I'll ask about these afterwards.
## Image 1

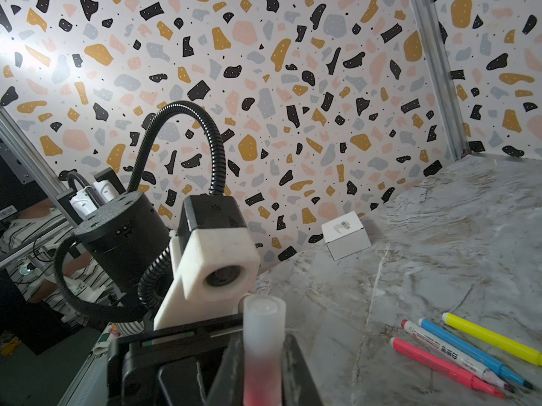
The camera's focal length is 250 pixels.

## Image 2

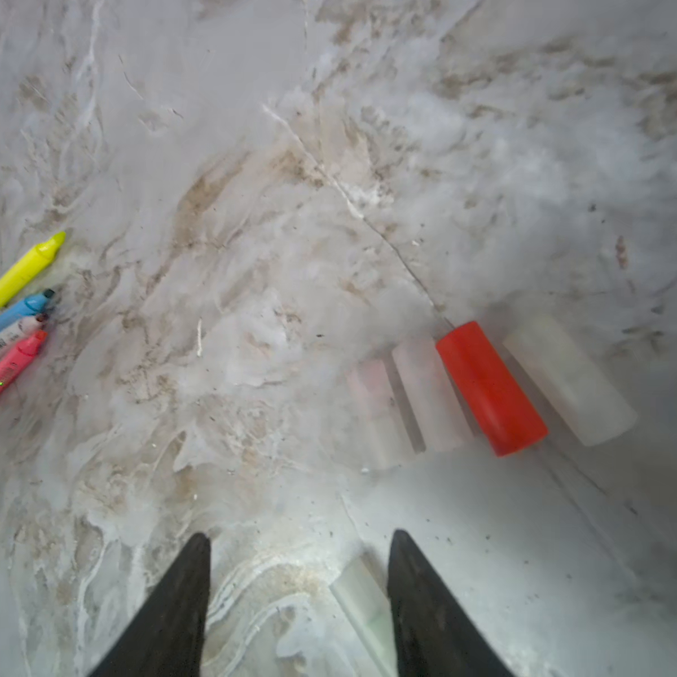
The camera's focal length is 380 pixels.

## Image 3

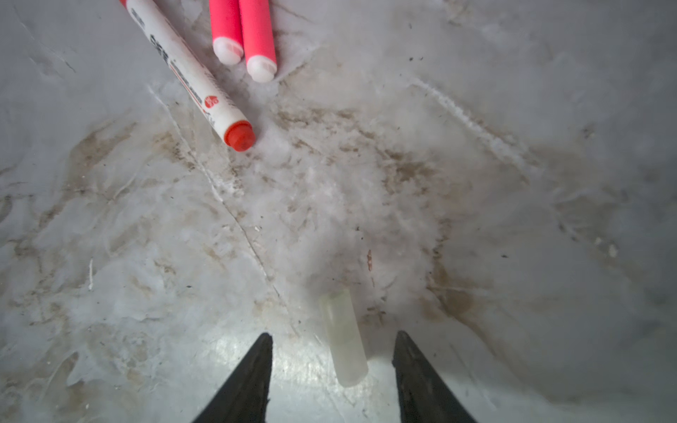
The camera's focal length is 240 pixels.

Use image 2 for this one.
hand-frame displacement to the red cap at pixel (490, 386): 5.8cm right, then 2.3cm up, then 3.5cm forward
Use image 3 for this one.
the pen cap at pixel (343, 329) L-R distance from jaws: 0.4cm right
